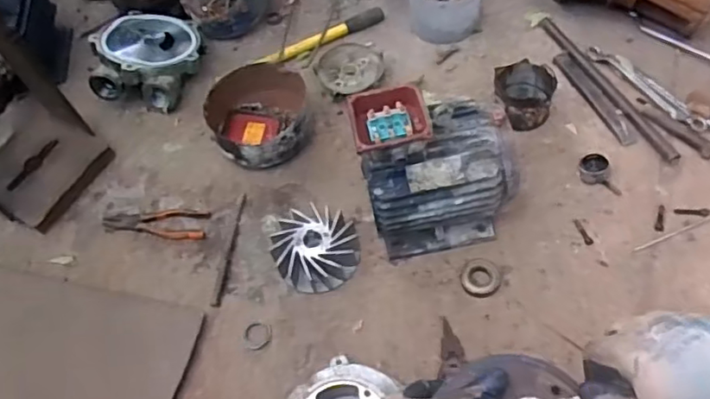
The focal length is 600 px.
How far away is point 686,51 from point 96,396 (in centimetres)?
116.2

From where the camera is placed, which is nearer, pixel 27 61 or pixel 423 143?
pixel 423 143

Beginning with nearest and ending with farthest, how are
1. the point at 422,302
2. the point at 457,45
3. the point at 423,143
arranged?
the point at 423,143, the point at 422,302, the point at 457,45

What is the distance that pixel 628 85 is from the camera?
1.074 m

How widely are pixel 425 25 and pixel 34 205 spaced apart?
0.803 meters

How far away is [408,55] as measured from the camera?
119.6cm

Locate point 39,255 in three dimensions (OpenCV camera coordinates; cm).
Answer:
(-54.2, 9.6, 102.5)

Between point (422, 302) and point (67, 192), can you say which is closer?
point (422, 302)

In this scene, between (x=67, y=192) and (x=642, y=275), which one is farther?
(x=67, y=192)

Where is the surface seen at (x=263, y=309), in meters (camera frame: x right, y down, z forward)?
(-0.143, 0.171, 0.930)

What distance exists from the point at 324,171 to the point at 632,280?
21.09 inches

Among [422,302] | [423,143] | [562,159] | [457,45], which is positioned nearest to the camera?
[423,143]

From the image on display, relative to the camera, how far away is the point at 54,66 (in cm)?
124.0

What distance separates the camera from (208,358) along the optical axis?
35.03 inches

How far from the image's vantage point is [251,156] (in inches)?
41.01

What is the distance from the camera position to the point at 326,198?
41.52 inches

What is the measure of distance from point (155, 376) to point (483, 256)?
522mm

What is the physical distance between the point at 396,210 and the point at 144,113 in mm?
596

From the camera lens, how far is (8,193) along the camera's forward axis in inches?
41.42

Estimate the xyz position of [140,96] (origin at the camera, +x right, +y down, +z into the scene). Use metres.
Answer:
(-0.422, -0.203, 1.175)

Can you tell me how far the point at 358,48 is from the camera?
1.193 metres

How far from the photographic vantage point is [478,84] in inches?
45.16

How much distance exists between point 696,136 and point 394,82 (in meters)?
0.533
